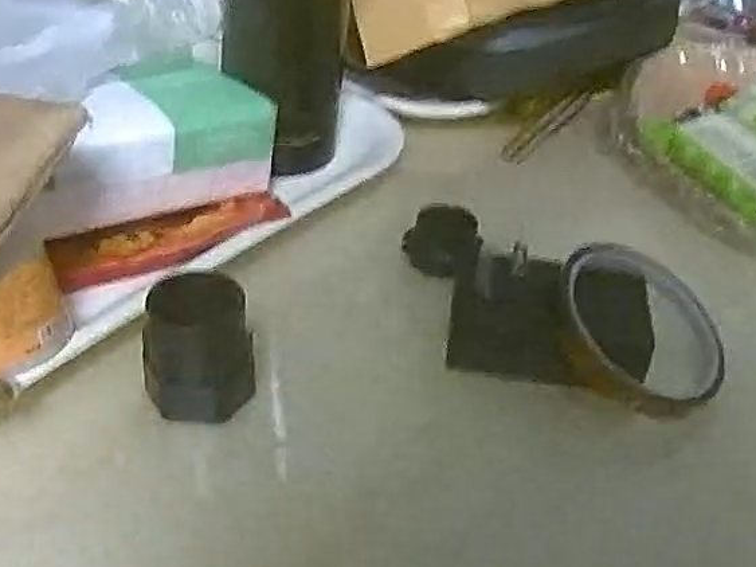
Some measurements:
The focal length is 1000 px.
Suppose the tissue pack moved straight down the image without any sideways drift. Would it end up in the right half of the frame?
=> No.
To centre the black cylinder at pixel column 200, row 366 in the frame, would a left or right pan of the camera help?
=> Left.
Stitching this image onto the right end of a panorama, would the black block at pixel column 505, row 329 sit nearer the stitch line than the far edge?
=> No.
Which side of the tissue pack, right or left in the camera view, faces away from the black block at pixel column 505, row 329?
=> Left.
